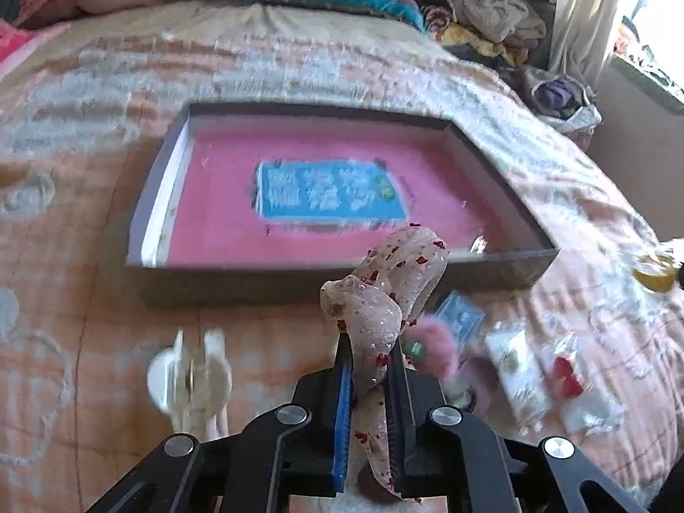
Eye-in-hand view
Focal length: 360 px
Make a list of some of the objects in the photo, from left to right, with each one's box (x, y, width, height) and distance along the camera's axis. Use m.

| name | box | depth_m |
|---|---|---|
| pink cardboard box | [126, 103, 431, 204] | 0.274 |
| white plastic hair clip | [147, 329, 85, 112] | 0.141 |
| blue card packet | [256, 160, 152, 65] | 0.304 |
| pink pom-pom hair tie | [402, 315, 57, 66] | 0.178 |
| blue card packet | [435, 291, 51, 57] | 0.225 |
| clear plastic packet | [484, 327, 69, 103] | 0.221 |
| clear plastic packet | [536, 333, 89, 101] | 0.212 |

